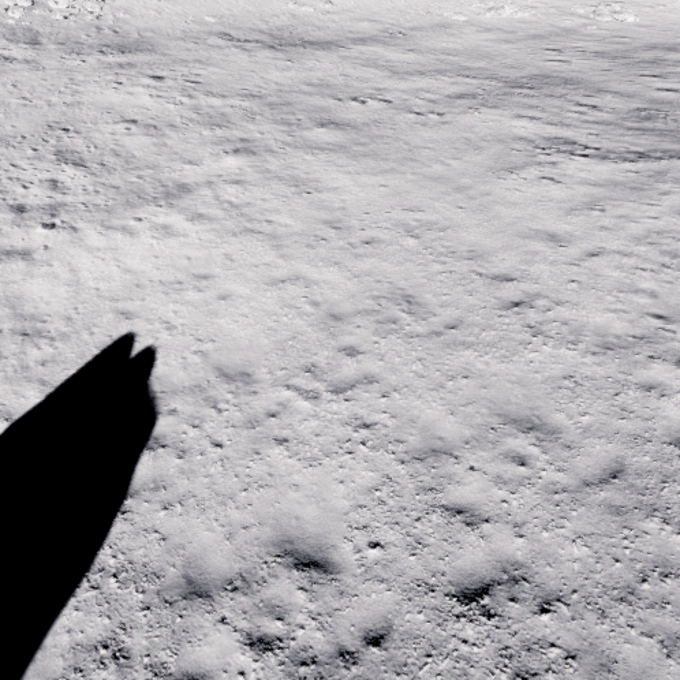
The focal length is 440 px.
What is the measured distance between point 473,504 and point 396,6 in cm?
4056

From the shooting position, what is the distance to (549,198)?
12407 mm

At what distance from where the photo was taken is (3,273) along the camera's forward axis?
1284 centimetres

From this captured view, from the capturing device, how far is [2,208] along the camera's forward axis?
1493 cm

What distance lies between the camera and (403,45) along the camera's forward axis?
27827 millimetres

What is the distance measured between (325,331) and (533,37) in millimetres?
30931

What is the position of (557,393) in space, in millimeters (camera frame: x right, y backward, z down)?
(4015, -7807, 977)

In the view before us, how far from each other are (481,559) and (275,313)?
6.94 m

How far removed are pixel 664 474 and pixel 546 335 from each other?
3.27 metres

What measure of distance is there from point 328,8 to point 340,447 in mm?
39037

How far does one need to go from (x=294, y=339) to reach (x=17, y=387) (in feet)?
19.9

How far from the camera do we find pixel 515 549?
6157mm

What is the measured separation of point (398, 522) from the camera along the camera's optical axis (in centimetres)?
680

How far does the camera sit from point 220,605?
648cm

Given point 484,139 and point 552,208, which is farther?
point 484,139

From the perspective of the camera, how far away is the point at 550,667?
16.9 feet

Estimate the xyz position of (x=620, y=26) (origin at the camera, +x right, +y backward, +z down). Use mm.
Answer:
(20435, -29077, -22809)

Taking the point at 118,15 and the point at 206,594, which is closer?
the point at 206,594

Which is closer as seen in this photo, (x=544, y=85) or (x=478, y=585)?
(x=478, y=585)

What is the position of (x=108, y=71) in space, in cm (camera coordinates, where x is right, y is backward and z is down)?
(-1229, -2355, -1440)

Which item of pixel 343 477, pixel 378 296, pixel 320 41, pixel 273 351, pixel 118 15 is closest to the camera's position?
pixel 343 477

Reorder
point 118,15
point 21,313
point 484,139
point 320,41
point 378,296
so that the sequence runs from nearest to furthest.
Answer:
point 378,296 → point 21,313 → point 484,139 → point 320,41 → point 118,15

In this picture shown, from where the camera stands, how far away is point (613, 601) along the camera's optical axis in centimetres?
544
